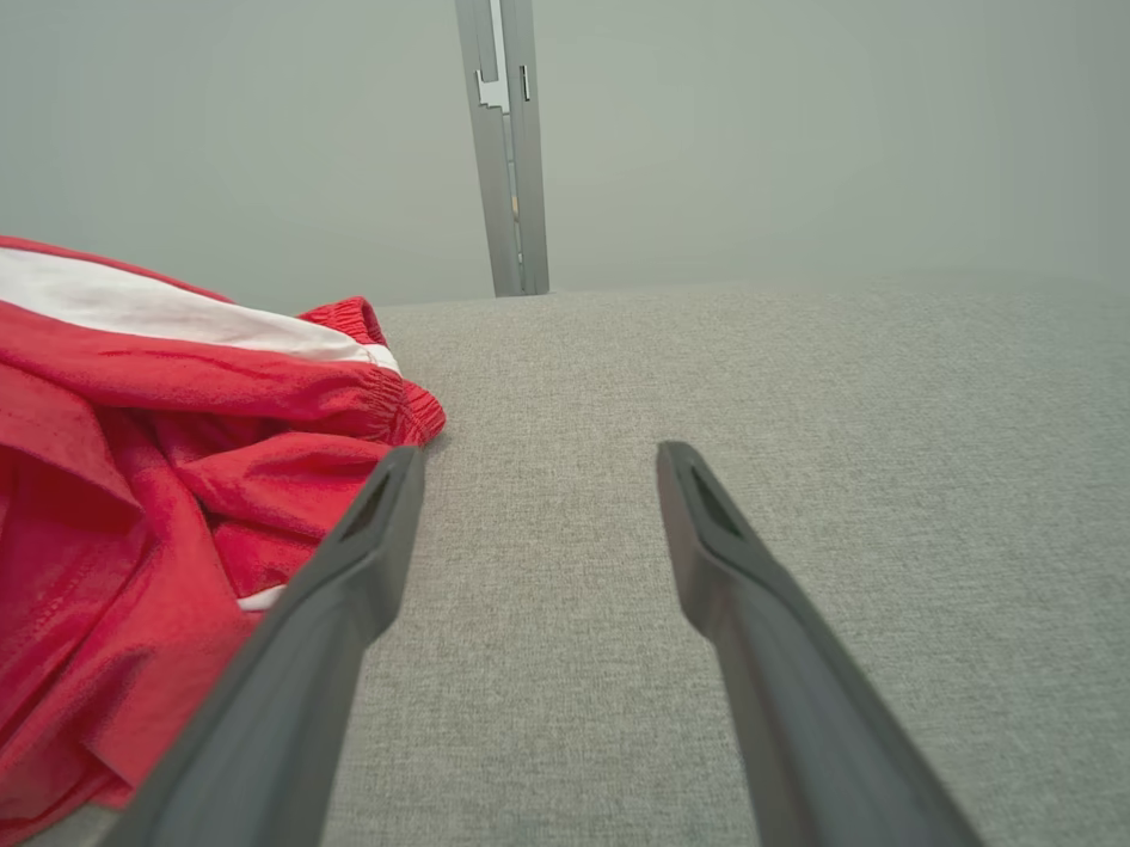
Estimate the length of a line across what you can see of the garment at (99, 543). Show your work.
Physical size: about 18.7 cm
Edge pixels: (99, 258), (99, 799)
Apparent size = 799 - 258 = 541 px
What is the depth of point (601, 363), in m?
0.349
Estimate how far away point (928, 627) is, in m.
0.197
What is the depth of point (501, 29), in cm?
62.4
